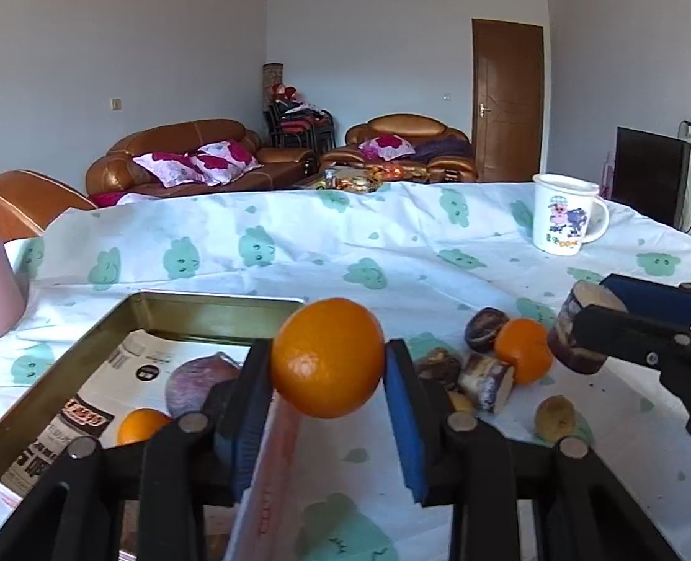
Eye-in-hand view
In this photo, of the spot at <236, 149> and the spot at <611, 222>, the more distant one is the spot at <236, 149>.
Relative to the camera, the spot at <188, 508> sits at a depth of 54 millimetres.
The camera's distance to the spot at <644, 162> comes out to 1397 millimetres.
From where the picture was taken, the spot at <541, 159> is about 3940 millimetres away.
Looking through the camera, the spot at <8, 177> is about 947 millimetres away.
From the viewpoint of this photo, the spot at <250, 325> is 282 millimetres away.
